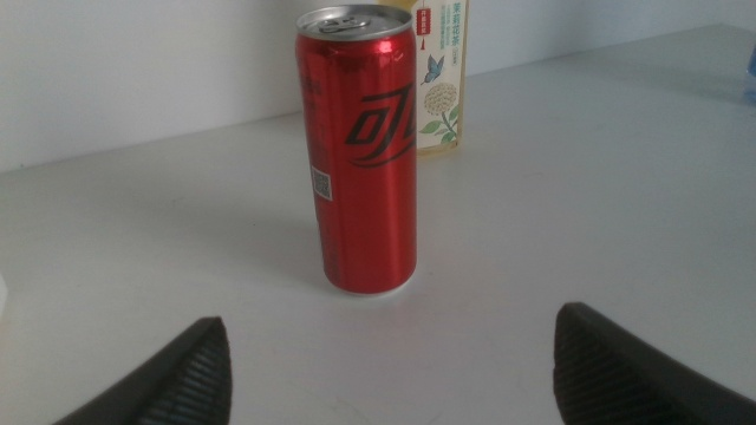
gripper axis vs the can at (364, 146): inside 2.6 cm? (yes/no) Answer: Yes.
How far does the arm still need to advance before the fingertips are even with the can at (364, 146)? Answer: 0.143 m.
